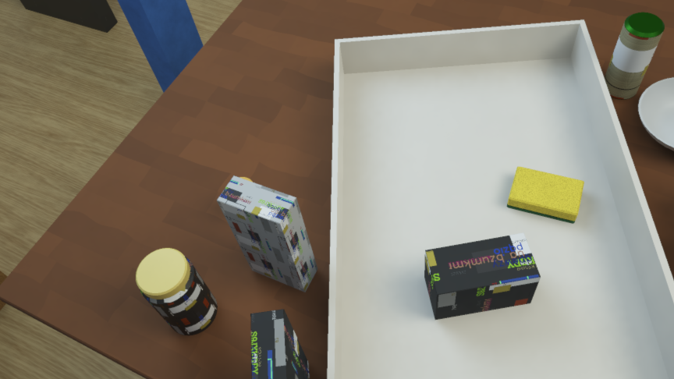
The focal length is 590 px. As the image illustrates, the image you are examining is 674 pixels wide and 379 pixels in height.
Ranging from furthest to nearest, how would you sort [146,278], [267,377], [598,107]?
[598,107], [146,278], [267,377]

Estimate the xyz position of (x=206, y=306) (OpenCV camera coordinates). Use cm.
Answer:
(-16.9, 15.1, 75.7)

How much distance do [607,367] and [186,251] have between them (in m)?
0.580

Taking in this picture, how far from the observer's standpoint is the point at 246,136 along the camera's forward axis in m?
0.978

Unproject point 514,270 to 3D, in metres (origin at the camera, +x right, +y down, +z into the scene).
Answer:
(0.211, 0.097, 0.700)

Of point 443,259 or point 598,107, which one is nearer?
point 443,259

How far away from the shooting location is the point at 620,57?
0.873 metres

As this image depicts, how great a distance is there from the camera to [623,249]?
784 millimetres

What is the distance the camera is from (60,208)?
2018mm

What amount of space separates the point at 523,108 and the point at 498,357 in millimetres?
415

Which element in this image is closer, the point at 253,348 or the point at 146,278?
the point at 253,348

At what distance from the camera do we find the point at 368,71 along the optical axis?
3.362 feet

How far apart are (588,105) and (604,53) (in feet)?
0.464

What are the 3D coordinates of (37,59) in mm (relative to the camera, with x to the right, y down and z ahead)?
(-1275, -552, 2492)

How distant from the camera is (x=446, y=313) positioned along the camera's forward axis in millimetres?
743

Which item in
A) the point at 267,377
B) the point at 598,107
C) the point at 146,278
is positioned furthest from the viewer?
the point at 598,107

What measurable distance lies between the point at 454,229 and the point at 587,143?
0.255 m

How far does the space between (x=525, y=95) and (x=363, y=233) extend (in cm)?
36.3

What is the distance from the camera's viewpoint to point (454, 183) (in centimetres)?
87.4

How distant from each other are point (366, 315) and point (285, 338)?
0.655 ft

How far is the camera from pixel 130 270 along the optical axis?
2.799 ft

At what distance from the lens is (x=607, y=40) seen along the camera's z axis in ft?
3.317
